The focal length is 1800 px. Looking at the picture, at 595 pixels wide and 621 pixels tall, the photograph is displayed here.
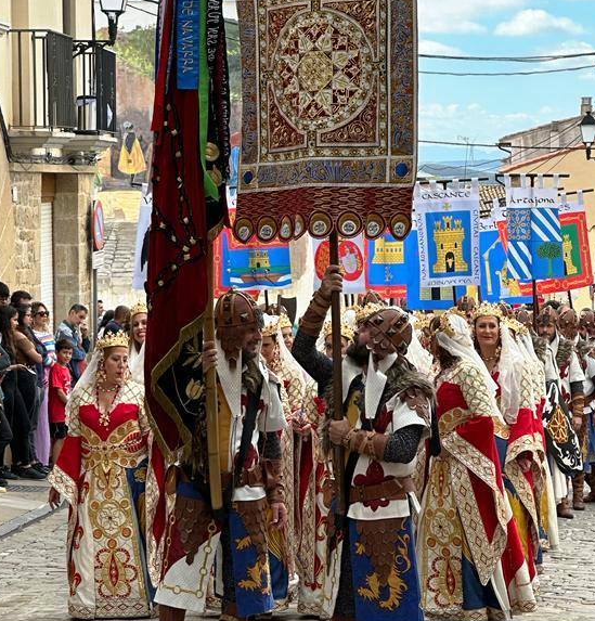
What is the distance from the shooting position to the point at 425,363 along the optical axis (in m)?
11.4

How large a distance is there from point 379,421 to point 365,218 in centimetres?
95

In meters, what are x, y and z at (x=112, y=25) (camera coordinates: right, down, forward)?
(-2.07, -3.19, 20.12)

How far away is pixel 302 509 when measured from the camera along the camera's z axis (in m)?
11.4

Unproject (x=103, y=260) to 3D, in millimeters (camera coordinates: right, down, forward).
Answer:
(-4675, -1201, 43388)

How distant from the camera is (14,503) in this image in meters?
16.6

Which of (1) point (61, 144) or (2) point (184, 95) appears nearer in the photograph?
(2) point (184, 95)

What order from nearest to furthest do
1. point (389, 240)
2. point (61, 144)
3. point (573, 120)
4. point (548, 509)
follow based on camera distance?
point (548, 509) → point (389, 240) → point (61, 144) → point (573, 120)

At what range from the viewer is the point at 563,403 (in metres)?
15.8

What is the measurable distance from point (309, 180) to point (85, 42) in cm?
1612

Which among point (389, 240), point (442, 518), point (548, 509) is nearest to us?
point (442, 518)

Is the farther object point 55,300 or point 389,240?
point 55,300

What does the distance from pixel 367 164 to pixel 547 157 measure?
46857mm

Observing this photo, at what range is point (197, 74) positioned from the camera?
329 inches

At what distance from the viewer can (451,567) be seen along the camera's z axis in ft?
35.0

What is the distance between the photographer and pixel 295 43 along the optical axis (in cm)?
851

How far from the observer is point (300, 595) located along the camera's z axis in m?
11.1

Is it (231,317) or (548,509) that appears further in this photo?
(548,509)

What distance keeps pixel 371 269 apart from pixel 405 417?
12.0 meters

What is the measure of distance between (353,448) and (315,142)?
1460 millimetres

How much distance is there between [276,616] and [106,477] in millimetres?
1334

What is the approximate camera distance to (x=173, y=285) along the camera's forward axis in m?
8.32

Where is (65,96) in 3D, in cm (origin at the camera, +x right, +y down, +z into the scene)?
(-307, -283, 2382)
